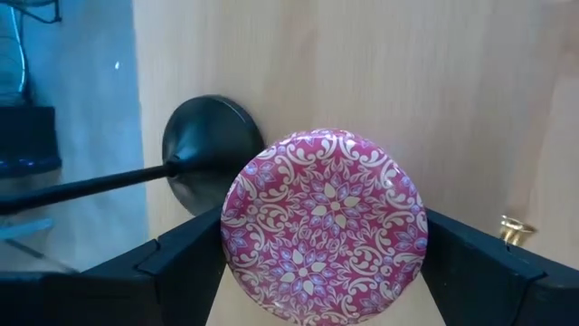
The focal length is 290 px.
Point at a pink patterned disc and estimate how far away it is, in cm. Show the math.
Location: (324, 232)
Edge pixels: (252, 159), (392, 300)
Size in the image = √((392 - 252)² + (300 - 159)²) = 199 px
True size ≈ 5.8 cm
Distance from the camera = focal length × true size / size in the image = 290 × 5.8 / 199 = 8.5 cm
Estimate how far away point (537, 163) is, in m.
0.21
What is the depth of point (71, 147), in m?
2.03
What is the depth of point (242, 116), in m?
0.31
